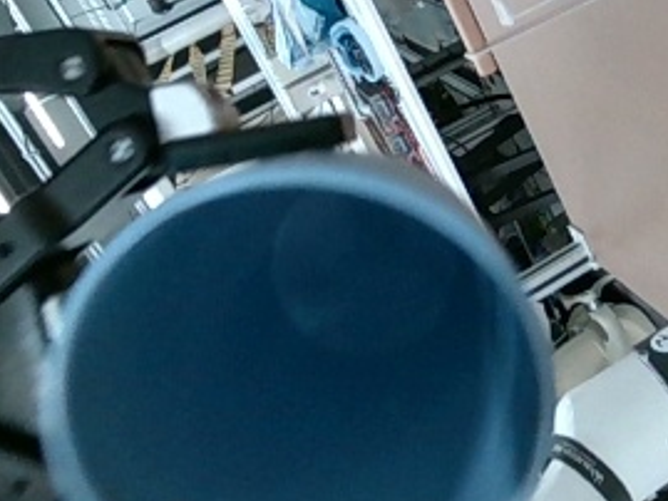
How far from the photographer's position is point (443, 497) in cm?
19.8

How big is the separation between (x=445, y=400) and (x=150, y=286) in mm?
69

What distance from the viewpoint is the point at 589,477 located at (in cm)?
81.4

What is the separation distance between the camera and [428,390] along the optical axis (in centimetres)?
22.1

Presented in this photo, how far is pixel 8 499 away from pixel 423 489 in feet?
0.30

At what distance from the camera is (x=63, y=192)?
0.22 meters

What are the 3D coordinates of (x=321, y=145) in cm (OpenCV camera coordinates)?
(-0.2, -2.2, 20.4)

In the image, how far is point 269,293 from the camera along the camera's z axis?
0.23 meters

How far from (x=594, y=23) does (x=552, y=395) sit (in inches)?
34.19

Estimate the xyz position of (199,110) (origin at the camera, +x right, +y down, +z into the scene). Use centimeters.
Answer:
(-2.9, -3.1, 22.0)

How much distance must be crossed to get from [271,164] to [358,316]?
64 mm

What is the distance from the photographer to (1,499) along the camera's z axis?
0.745 ft

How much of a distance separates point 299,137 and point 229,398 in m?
0.06

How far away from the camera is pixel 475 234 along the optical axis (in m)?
0.17

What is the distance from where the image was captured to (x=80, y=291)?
0.588 ft

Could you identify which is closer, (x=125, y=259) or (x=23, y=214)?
(x=125, y=259)

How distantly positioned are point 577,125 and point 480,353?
106.9 cm

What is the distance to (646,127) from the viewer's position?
0.98 metres

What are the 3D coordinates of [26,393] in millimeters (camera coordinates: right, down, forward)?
(-66, 31, 230)
